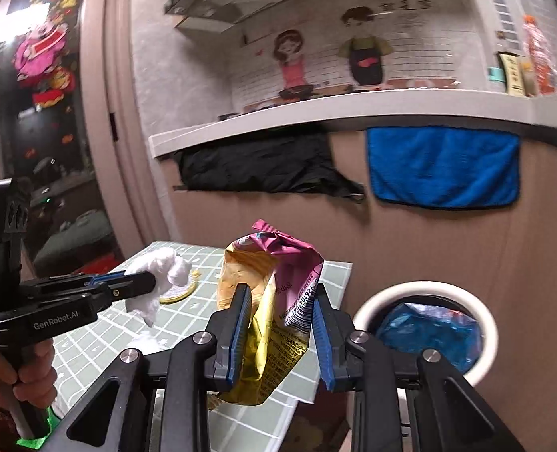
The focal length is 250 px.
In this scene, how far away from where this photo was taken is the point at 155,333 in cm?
36.8

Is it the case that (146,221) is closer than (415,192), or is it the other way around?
(415,192)

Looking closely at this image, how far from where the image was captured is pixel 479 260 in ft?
1.41

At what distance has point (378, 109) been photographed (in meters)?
0.44

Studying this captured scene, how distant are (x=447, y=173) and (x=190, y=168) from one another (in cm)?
85.8

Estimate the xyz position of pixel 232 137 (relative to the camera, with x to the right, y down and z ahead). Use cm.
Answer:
(-14.4, -27.6, 72.9)

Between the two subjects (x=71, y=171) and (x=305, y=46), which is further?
(x=305, y=46)

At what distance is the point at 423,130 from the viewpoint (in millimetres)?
413

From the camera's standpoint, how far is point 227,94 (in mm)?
1334

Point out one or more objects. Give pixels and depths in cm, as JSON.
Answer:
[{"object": "bin", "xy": [427, 296], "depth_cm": 35.9}, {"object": "tissue", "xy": [161, 276], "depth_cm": 18.5}, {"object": "small white scrap", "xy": [145, 342], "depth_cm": 34.5}]

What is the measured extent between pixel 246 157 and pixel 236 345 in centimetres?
69.1

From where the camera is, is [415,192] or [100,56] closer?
[415,192]

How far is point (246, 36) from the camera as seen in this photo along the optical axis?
1117 millimetres

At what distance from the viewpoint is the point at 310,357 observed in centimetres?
31.8

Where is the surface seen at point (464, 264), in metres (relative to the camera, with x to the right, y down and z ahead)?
(0.441, 0.090, 0.457)

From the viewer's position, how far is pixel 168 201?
1.13 m

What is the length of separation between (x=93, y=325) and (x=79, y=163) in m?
0.85

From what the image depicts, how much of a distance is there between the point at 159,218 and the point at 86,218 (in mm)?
612
